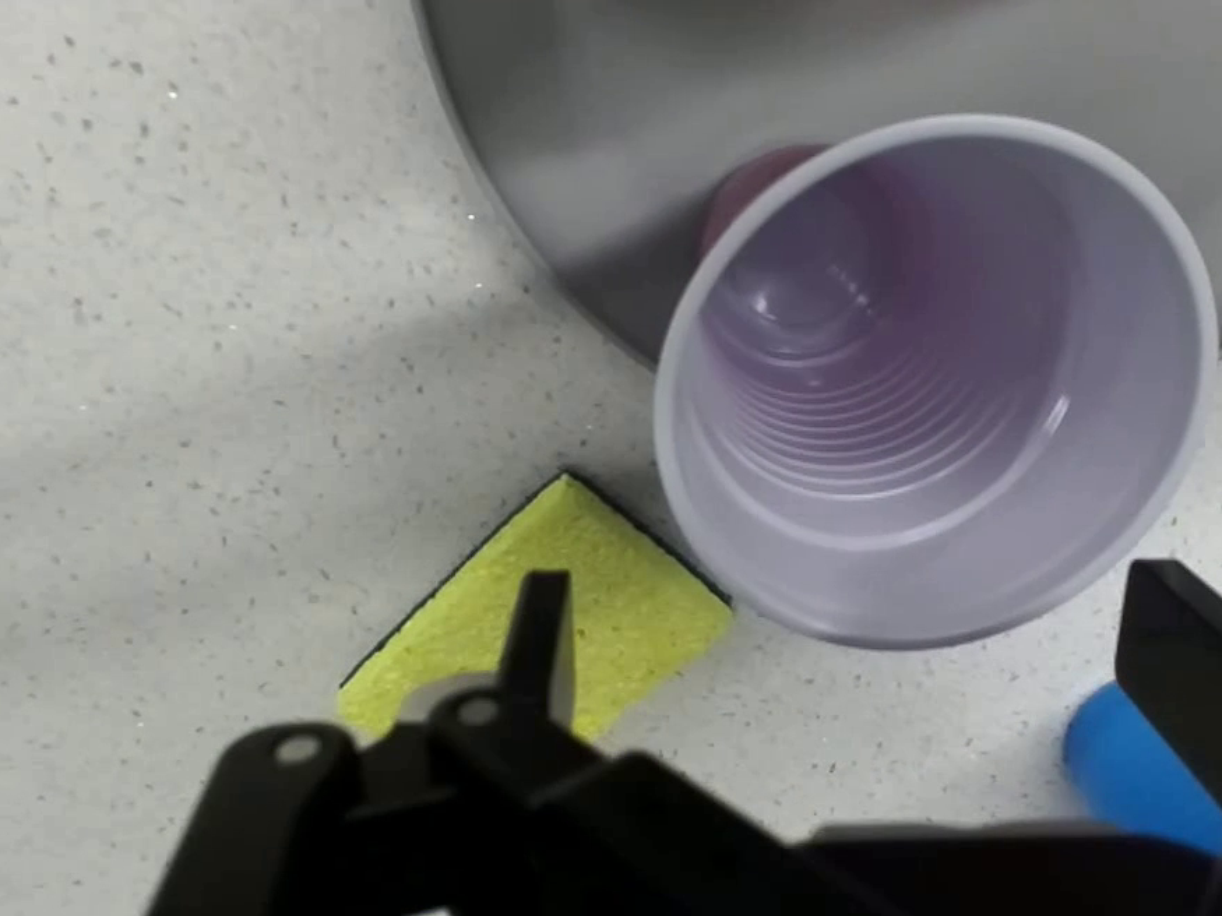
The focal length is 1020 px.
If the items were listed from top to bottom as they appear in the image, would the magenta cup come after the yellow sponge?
no
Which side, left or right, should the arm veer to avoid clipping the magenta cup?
left
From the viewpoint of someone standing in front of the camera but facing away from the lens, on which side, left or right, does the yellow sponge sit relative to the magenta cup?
left
